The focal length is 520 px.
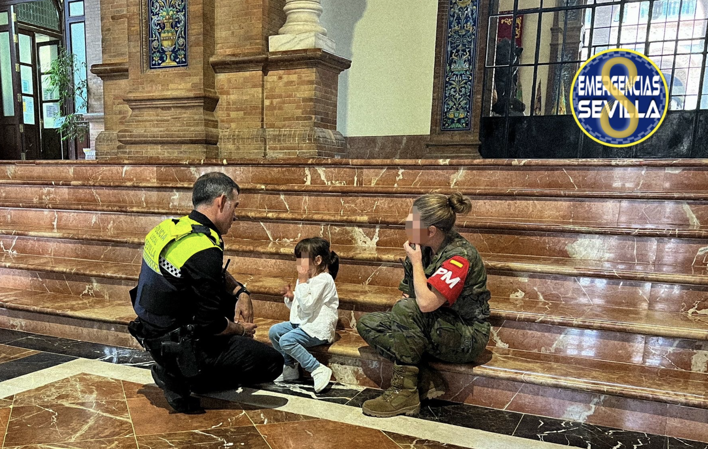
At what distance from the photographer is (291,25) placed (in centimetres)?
627

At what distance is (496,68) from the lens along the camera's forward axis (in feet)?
26.2

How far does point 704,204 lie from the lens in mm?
3691

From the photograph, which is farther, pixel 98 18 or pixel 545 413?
pixel 98 18

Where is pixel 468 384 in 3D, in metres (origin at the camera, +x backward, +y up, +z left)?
(-2.89, -0.88, -0.63)

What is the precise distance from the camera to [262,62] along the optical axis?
6.28 m

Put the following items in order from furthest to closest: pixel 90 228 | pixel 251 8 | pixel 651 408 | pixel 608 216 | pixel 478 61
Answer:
pixel 478 61 > pixel 251 8 > pixel 90 228 > pixel 608 216 > pixel 651 408

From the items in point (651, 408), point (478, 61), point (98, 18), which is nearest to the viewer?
point (651, 408)

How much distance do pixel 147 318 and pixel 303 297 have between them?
86 cm

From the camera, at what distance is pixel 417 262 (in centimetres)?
274

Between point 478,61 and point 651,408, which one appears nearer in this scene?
point 651,408

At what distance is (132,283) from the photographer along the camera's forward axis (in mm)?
4301

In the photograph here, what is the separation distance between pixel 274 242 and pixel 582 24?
677cm

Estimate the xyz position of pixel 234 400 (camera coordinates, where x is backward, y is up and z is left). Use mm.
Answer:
(-2896, -973, 663)

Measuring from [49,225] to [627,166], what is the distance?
548cm

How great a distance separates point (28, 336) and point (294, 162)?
2.69 meters

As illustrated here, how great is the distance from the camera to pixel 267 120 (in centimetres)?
646

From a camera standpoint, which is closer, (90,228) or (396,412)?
(396,412)

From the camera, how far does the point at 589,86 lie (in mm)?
7957

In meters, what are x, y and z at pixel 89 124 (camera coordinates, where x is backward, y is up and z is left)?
(-10.69, 2.03, 5.40)

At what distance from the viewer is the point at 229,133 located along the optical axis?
6.58 m

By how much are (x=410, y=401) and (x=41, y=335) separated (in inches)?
117

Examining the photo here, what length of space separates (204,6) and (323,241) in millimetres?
4546
